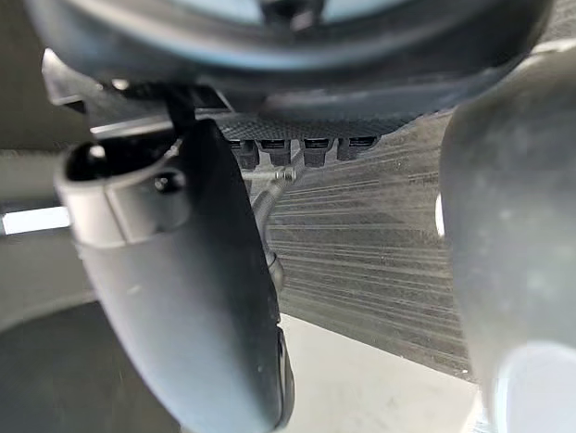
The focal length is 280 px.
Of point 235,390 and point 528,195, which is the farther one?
point 528,195

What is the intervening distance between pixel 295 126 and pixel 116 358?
212 millimetres

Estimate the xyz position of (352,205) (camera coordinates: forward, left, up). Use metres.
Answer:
(0.745, -0.172, 0.030)

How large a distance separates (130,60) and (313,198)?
79.6cm

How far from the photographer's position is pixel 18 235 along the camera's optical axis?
15.6 centimetres

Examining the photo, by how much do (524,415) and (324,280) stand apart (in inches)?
28.10

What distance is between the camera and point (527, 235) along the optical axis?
5.58 inches

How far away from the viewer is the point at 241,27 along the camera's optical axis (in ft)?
0.136

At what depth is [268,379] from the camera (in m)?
0.074

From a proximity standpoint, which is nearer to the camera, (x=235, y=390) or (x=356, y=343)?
(x=235, y=390)

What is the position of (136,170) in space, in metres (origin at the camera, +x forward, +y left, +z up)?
(0.060, 0.032, 0.010)

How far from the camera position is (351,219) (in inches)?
29.75

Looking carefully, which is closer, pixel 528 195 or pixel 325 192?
pixel 528 195

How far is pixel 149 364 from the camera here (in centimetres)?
5.9

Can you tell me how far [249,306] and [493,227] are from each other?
16.0 centimetres

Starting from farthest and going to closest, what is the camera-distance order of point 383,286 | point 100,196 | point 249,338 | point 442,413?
1. point 383,286
2. point 442,413
3. point 249,338
4. point 100,196

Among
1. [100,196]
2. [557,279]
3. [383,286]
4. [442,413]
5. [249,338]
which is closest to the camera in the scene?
[100,196]

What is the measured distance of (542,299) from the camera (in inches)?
5.43

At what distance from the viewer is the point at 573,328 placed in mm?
130

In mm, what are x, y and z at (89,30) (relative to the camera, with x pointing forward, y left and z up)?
(43, 30, 28)

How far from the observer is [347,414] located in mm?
572

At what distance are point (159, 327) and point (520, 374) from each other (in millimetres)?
198

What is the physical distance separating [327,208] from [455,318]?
40.9 centimetres
